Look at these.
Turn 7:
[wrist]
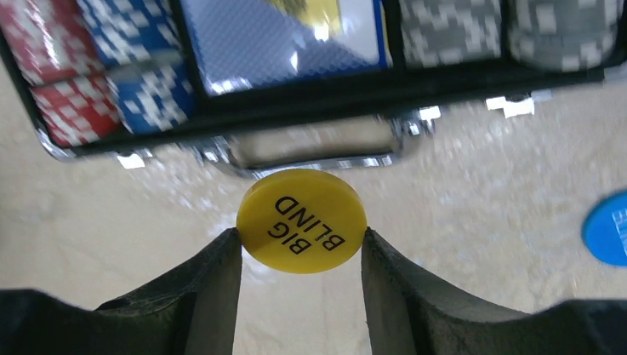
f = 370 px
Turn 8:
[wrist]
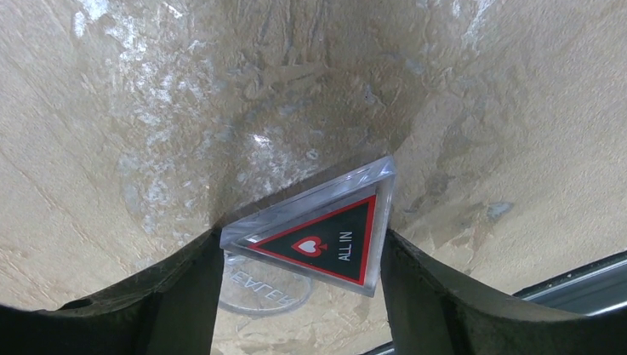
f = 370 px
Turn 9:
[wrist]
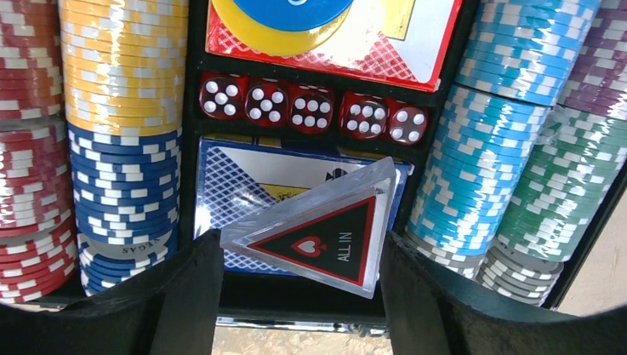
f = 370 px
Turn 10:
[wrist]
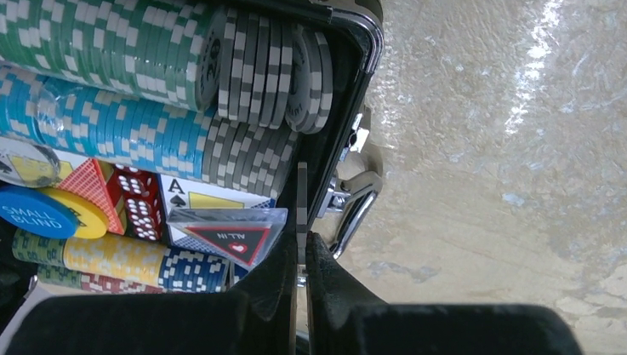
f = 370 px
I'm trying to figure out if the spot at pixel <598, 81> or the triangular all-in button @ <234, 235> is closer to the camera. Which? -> The spot at pixel <598, 81> is closest.
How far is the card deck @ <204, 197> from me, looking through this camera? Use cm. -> About 20.6 centimetres.
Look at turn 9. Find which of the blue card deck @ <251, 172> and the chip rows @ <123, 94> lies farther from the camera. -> the blue card deck
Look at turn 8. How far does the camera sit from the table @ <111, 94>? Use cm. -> 10.8 centimetres, roughly.
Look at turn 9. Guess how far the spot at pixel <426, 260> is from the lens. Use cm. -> Looks like 10.8 centimetres.
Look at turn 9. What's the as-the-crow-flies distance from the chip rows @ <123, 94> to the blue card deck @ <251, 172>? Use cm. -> Roughly 5.6 centimetres.
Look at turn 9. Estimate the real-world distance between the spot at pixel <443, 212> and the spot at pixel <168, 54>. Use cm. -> My estimate is 12.3 centimetres.
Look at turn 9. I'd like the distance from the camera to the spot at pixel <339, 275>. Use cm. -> Roughly 14.9 centimetres.
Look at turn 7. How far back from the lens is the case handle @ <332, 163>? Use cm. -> Its depth is about 21.7 centimetres.
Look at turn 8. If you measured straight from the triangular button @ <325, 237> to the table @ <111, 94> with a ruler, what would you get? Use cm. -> They're about 8.6 centimetres apart.
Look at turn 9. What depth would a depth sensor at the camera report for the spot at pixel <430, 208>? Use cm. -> The depth is 16.2 centimetres.
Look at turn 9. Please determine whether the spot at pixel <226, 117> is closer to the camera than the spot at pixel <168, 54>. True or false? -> False.
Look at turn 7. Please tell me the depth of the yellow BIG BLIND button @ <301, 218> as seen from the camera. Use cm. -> Close to 13.8 centimetres.
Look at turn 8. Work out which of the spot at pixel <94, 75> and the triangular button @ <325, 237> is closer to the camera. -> The nearer one is the spot at pixel <94, 75>.
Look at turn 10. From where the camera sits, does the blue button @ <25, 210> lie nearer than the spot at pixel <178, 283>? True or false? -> True.
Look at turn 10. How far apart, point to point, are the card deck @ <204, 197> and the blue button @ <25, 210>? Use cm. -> Roughly 11.6 centimetres in a straight line.
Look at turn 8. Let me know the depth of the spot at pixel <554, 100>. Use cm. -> 11.1 centimetres, roughly.
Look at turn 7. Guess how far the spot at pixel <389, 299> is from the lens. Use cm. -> 9.4 centimetres.
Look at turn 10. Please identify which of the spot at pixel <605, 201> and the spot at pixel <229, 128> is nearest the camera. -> The spot at pixel <229, 128> is the nearer one.
